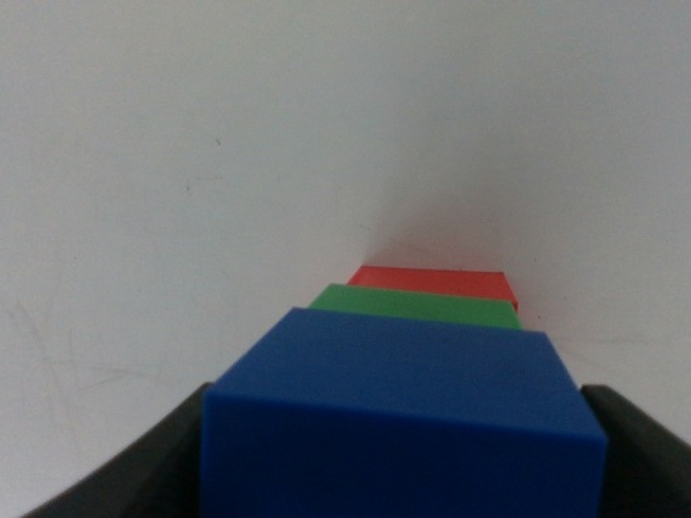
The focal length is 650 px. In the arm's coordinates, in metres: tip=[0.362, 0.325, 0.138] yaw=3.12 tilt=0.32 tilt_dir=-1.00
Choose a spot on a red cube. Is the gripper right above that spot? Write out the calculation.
Red cube: at (435, 281)
Where the gripper would land: (400, 431)
Error right in the image ≈ 0.000 m
Error up in the image ≈ 0.015 m
Image right, in the arm's axes = (cos(yaw), sin(yaw)) = (cos(3.12), sin(3.12)) = (-1.000, 0.022)
Image up, in the arm's axes = (-sin(yaw), cos(yaw)) = (-0.022, -1.000)
Move = error right * image right + error up * image up = 0.000 * (-1.000, 0.022) + 0.015 * (-0.022, -1.000) = (0.000, -0.015) m
Target = tip + move = (0.362, 0.325) + (0.000, -0.015) = (0.362, 0.310) m
Length of the move = sqrt(0.000^2 + (-0.015)^2) = 0.015 m
Lined up (within 0.02 m)? 0.015 < 0.02, so yes
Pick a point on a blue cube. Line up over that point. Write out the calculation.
Blue cube: at (399, 410)
Where the gripper would land: (400, 431)
Error right in the image ≈ 0.004 m
Error up in the image ≈ 0.014 m
Image right, in the arm's axes = (cos(yaw), sin(yaw)) = (cos(3.12), sin(3.12)) = (-1.000, 0.022)
Image up, in the arm's axes = (-sin(yaw), cos(yaw)) = (-0.022, -1.000)
Move = error right * image right + error up * image up = 0.004 * (-1.000, 0.022) + 0.014 * (-0.022, -1.000) = (-0.004, -0.014) m
Target = tip + move = (0.362, 0.325) + (-0.004, -0.014) = (0.358, 0.311) m
Length of the move = sqrt((-0.004)^2 + (-0.014)^2) = 0.015 m
Already lined up (within 0.02 m)? 0.015 < 0.02, so yes
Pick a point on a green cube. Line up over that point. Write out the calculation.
Green cube: at (416, 305)
Where the gripper would land: (400, 431)
Error right in the image ≈ -0.003 m
Error up in the image ≈ 0.013 m
Image right, in the arm's axes = (cos(yaw), sin(yaw)) = (cos(3.12), sin(3.12)) = (-1.000, 0.022)
Image up, in the arm's axes = (-sin(yaw), cos(yaw)) = (-0.022, -1.000)
Move = error right * image right + error up * image up = -0.003 * (-1.000, 0.022) + 0.013 * (-0.022, -1.000) = (0.003, -0.013) m
Target = tip + move = (0.362, 0.325) + (0.003, -0.013) = (0.365, 0.312) m
Length of the move = sqrt(0.003^2 + (-0.013)^2) = 0.013 m
Already lined up (within 0.02 m)? 0.013 < 0.02, so yes
